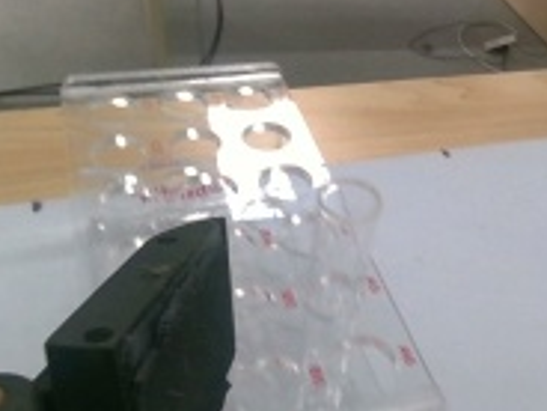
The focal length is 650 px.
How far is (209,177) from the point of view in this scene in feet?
0.690

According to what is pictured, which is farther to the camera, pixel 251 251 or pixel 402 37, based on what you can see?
pixel 402 37

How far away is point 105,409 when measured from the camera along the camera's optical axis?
2.71 inches

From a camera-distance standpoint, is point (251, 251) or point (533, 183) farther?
point (533, 183)

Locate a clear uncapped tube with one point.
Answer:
(349, 209)

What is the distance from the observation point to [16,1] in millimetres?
1903

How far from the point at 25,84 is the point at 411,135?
4.585ft

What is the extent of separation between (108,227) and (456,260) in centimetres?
15.6

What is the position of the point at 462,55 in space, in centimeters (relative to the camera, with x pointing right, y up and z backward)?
(54.5, 43.4, -182.8)

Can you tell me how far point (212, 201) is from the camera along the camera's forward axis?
202 millimetres

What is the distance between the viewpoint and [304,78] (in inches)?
66.33

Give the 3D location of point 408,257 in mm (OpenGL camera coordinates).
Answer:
(60, -23, -282)

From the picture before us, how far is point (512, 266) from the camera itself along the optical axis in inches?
10.99

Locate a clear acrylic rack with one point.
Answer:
(248, 263)

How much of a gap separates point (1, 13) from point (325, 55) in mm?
843

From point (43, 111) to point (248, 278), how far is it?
0.819 ft

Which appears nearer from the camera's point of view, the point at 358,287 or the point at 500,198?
the point at 358,287

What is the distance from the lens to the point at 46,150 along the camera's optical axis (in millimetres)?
362

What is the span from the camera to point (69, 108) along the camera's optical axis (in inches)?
9.16
